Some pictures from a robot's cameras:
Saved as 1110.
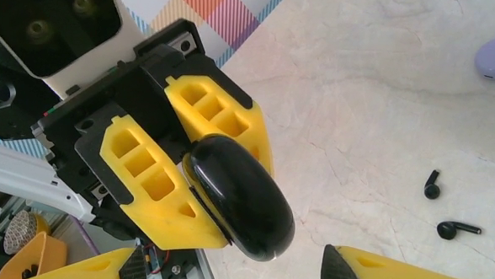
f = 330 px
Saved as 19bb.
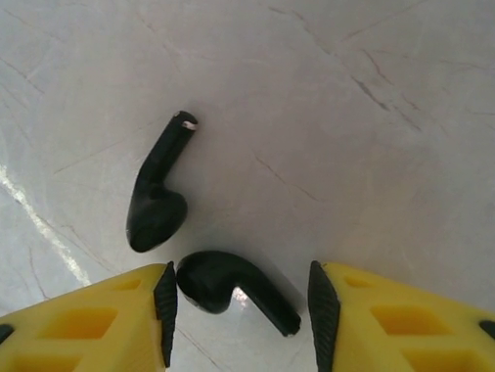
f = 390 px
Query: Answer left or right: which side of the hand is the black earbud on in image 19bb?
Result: left
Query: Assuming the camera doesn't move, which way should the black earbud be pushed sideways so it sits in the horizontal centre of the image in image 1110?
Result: left
